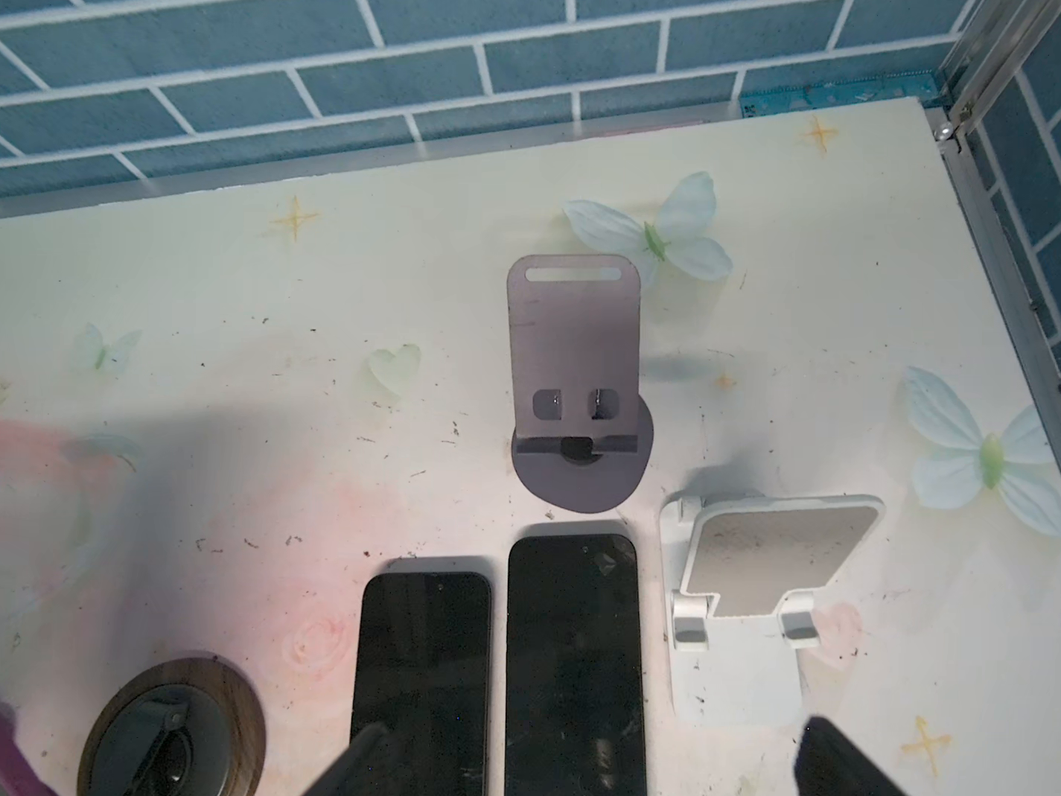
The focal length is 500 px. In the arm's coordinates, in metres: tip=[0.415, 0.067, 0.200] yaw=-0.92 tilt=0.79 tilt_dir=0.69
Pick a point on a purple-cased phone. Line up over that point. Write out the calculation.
Purple-cased phone: pixel (13, 779)
Going straight down, the gripper lands at: (599, 675)
Offset right in the image ≈ -0.202 m
Offset up in the image ≈ -0.026 m
Image right, in the arm's axes = (cos(yaw), sin(yaw)) = (cos(-0.92), sin(-0.92)) = (0.606, -0.796)
Image up, in the arm's axes = (-sin(yaw), cos(yaw)) = (0.796, 0.606)
Move = offset right * image right + offset up * image up = -0.202 * (0.606, -0.796) + (-0.026) * (0.796, 0.606) = (-0.143, 0.145) m
New position = tip + move = (0.415, 0.067) + (-0.143, 0.145) = (0.272, 0.212) m
Length of the move = sqrt((-0.143)^2 + 0.145^2) = 0.204 m
Already lined up (within 0.02 m)? 0.204 >= 0.02, so no
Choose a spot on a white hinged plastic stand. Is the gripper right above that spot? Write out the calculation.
White hinged plastic stand: pixel (748, 553)
Going straight down, the gripper lands at: (599, 675)
Offset right in the image ≈ 0.059 m
Offset up in the image ≈ 0.047 m
Image right, in the arm's axes = (cos(yaw), sin(yaw)) = (cos(-0.92), sin(-0.92)) = (0.606, -0.796)
Image up, in the arm's axes = (-sin(yaw), cos(yaw)) = (0.796, 0.606)
Move = offset right * image right + offset up * image up = 0.059 * (0.606, -0.796) + 0.047 * (0.796, 0.606) = (0.073, -0.018) m
New position = tip + move = (0.415, 0.067) + (0.073, -0.018) = (0.488, 0.049) m
Length of the move = sqrt(0.073^2 + (-0.018)^2) = 0.075 m
Lined up (within 0.02 m)? 0.075 >= 0.02, so no
